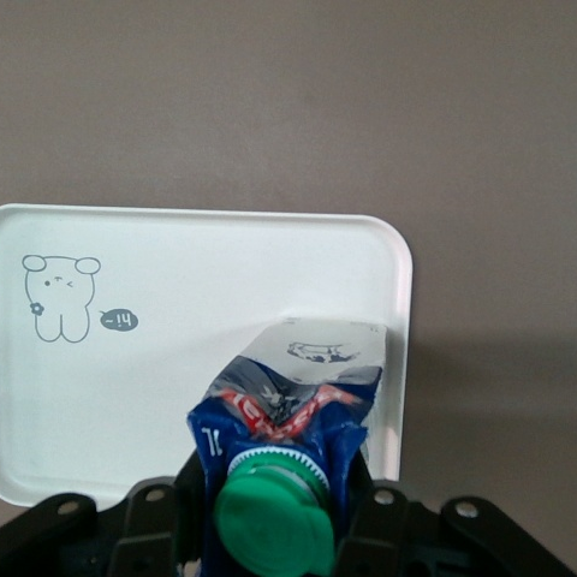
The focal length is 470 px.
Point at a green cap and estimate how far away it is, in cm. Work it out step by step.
Position in the image: (272, 522)
Edge pixels: (214, 511), (325, 511)
Span in the image = 325 - 214 = 111 px
Real span ≈ 2.8 cm
Depth = focal length * real span / span in the image = 470 * 2.8 / 111 = 11.9 cm
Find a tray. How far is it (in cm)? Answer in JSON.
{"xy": [96, 360], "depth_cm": 33.6}
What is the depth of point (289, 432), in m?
0.125
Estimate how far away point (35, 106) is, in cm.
32.8
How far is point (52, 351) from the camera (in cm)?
33.9
